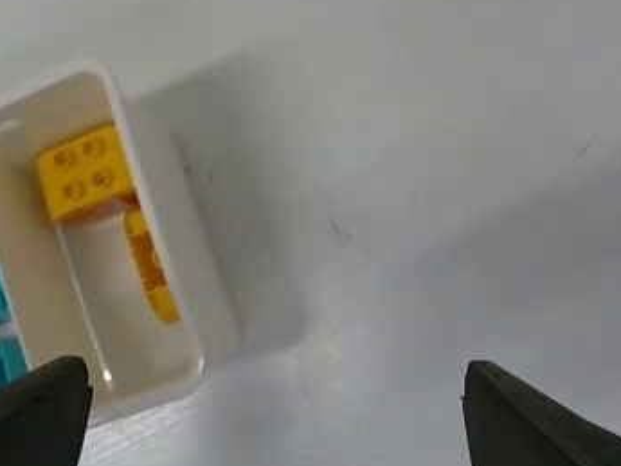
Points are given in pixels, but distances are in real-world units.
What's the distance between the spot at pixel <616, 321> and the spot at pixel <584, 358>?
2.3 cm.
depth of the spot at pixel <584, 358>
32.6 cm.
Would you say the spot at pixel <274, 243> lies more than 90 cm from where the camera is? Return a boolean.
False
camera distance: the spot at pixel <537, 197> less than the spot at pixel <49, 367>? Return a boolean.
False
